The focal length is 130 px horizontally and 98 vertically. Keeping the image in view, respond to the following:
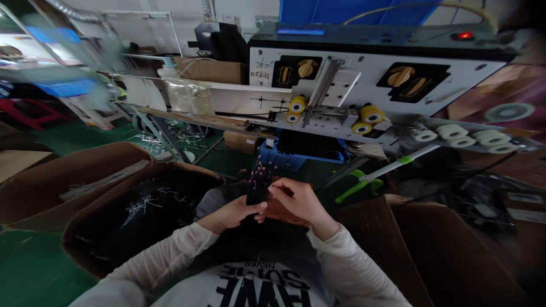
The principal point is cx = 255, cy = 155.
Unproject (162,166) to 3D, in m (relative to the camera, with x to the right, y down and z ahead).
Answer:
(-0.637, 0.101, 0.918)

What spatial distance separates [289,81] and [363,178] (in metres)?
1.195

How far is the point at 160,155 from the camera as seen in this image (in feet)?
4.508

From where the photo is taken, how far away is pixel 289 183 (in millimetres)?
262

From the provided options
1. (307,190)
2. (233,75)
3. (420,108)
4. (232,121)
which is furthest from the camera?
(232,121)

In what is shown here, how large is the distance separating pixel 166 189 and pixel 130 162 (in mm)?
967

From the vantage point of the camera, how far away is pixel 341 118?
0.323 m

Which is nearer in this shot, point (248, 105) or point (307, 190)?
point (307, 190)

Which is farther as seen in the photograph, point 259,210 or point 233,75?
point 233,75

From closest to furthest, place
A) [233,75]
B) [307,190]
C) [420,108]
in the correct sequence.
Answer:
1. [307,190]
2. [420,108]
3. [233,75]

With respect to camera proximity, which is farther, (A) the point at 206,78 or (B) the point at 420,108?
(A) the point at 206,78

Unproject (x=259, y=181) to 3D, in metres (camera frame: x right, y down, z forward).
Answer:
(0.008, 0.077, 0.290)

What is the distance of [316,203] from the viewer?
249 mm

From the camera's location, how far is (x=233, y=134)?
1.219 meters

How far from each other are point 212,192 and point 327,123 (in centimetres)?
55.9

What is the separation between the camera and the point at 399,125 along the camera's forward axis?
0.323 meters

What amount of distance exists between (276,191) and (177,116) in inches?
23.56

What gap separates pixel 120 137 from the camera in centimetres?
175.8

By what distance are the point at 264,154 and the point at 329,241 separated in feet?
3.592

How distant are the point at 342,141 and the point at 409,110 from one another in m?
0.180

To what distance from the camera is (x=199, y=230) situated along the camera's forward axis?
0.858 feet

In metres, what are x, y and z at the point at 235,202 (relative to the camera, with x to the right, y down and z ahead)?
(-0.043, 0.139, 0.293)

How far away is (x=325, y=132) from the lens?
0.409 metres
